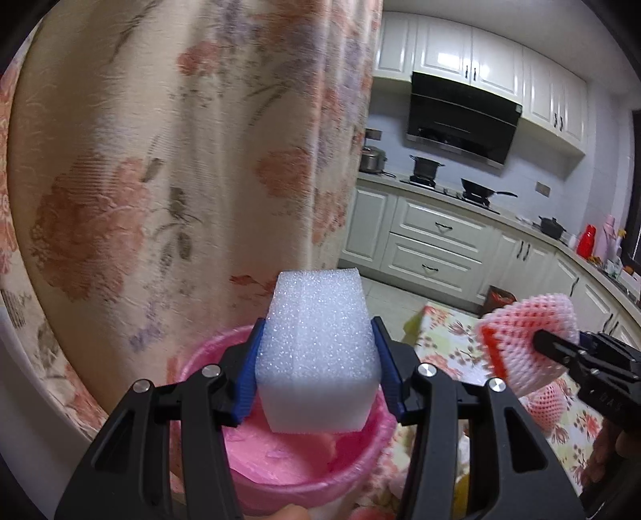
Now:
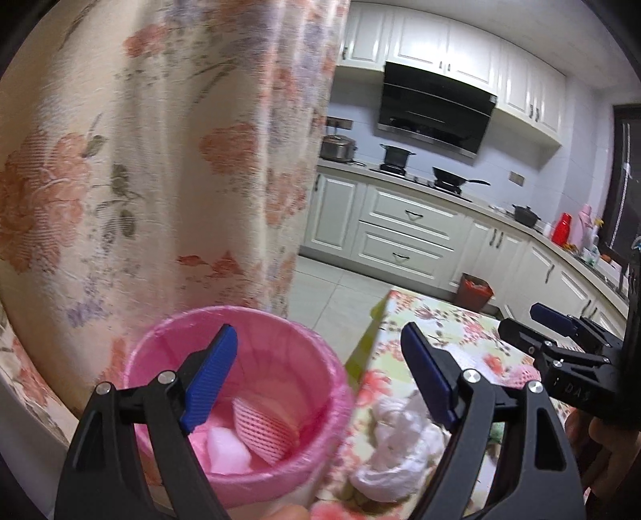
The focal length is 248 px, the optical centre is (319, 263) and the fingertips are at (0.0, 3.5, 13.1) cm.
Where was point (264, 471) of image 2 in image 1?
[320, 481]
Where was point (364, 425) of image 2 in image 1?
[402, 437]
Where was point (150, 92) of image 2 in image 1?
[206, 113]
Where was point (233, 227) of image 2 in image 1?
[285, 248]
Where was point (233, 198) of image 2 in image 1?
[287, 221]
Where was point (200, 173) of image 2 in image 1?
[255, 195]
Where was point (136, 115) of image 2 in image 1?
[192, 137]
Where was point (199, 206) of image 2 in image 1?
[253, 228]
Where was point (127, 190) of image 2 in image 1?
[184, 213]
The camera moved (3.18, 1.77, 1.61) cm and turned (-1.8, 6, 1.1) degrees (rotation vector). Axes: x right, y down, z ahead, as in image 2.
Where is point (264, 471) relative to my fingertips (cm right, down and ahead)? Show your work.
Match in image 1: (320, 481)
Lens distortion: too large to triangulate
Estimated depth ≈ 14.2 cm
Right of the camera ≈ -4.4 cm
Down from the camera ≈ 16.7 cm
From the fingertips = (right, down, depth) - fingertips = (-4.4, 16.7, 14.2) - (0.0, 3.5, 13.1) = (-4.4, 13.2, 1.1) cm
Would closing now pinch that exact spot? no
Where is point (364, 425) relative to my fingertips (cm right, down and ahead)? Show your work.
Match in image 1: (402, 437)
Lens distortion: too large to triangulate
Estimated depth ≈ 26.5 cm
Right of the camera ≈ 5.8 cm
Down from the camera ≈ 20.8 cm
From the fingertips = (right, down, depth) - fingertips = (5.8, 20.8, 26.5) - (0.0, 3.5, 13.1) = (5.8, 17.3, 13.4) cm
Would closing now pinch that exact spot? no
